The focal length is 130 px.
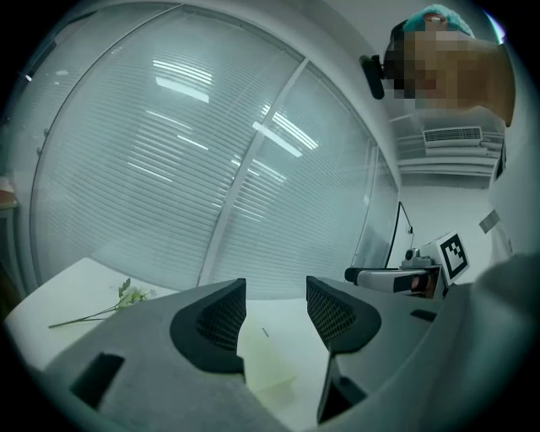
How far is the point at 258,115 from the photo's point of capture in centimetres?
48.8

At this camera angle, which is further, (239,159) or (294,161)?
(294,161)

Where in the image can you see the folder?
(266, 363)

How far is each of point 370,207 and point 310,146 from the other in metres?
0.88

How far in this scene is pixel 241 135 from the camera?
47.1 cm

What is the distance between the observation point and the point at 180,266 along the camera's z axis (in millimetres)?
419

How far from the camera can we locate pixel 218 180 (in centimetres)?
45.7

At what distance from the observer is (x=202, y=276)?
442mm

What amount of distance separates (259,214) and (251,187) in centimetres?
12.1

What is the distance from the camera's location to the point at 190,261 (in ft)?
1.43

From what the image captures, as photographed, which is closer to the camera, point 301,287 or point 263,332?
point 263,332

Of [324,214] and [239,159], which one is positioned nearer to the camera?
[239,159]

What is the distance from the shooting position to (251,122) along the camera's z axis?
480 millimetres

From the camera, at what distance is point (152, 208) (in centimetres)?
35.5

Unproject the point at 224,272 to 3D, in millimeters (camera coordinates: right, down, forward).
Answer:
(-202, 249, 504)

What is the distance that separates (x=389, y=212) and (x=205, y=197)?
81.25 inches

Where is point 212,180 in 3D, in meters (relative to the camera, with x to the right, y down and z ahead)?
(-0.221, -0.132, 0.445)

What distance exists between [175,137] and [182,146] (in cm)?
4.9
